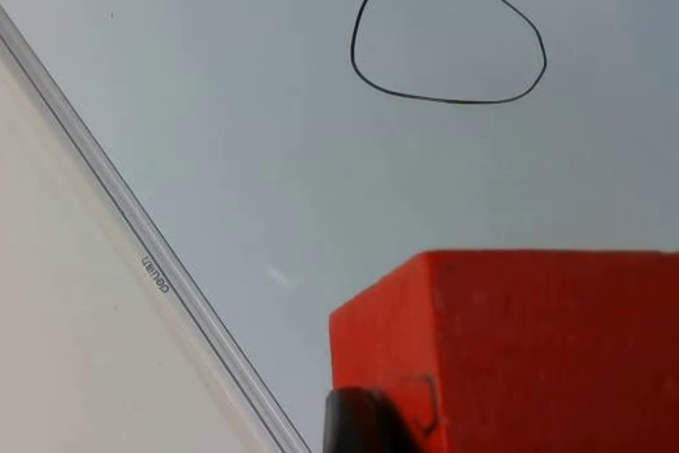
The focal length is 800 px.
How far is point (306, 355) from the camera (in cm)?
38.0
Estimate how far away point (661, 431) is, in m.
0.10
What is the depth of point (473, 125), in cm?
43.1
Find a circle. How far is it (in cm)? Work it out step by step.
Location: (447, 32)
Edge pixels: (355, 23), (544, 50)
Size in the image = sqrt((544 - 355)^2 + (50 - 23)^2) = 191 px
True size: about 10.6 cm
Distance = focal length * true size / size in the image = 800 * 10.6 / 191 = 44.4 cm
